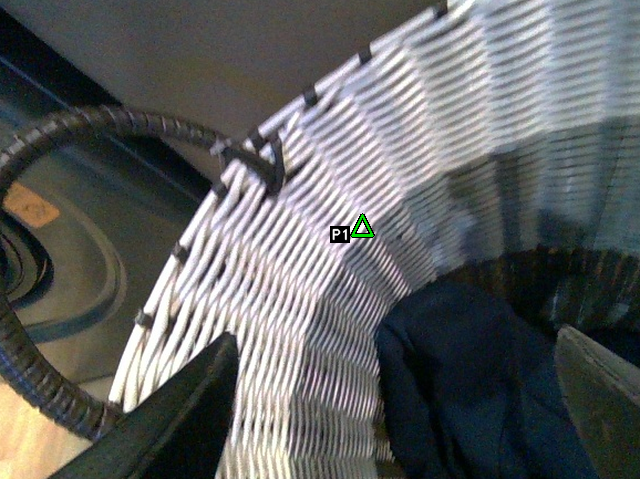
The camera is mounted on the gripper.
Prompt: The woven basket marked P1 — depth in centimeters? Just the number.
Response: 30.5

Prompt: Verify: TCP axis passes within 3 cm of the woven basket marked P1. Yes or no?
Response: No.

